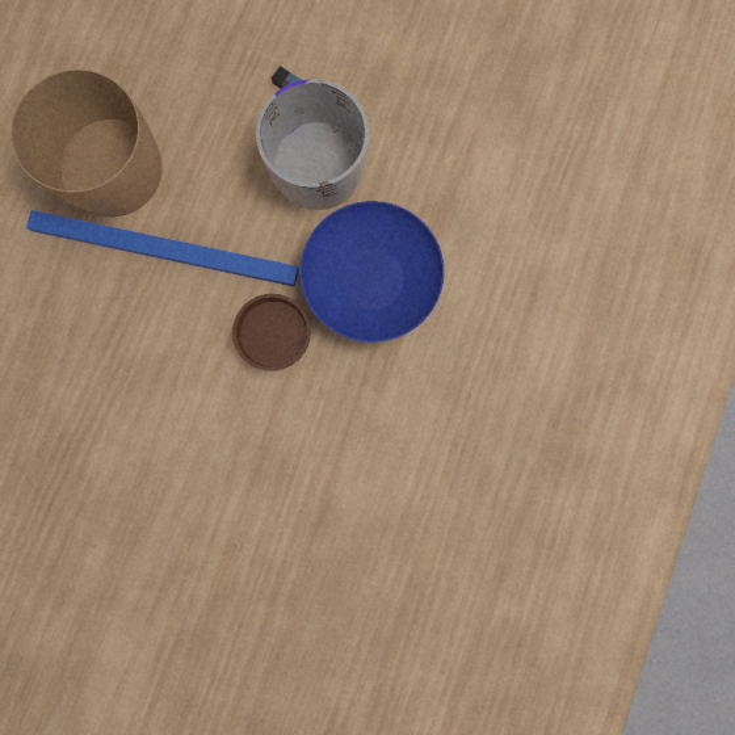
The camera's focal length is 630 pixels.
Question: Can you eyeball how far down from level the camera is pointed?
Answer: About 84°.

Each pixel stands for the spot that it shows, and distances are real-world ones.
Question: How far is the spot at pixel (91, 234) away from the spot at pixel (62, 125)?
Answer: About 11.3 centimetres.

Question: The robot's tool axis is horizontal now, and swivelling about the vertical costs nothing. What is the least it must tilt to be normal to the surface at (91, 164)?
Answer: About 90°.

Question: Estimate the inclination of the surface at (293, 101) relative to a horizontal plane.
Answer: About 88°.

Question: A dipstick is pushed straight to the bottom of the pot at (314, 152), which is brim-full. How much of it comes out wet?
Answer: About 7.0 centimetres.

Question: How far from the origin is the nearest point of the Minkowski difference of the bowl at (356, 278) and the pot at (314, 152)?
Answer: About 1.3 centimetres.

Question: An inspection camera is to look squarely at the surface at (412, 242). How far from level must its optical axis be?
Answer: About 53°.

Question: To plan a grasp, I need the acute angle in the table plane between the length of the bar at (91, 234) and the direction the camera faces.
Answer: About 80°.

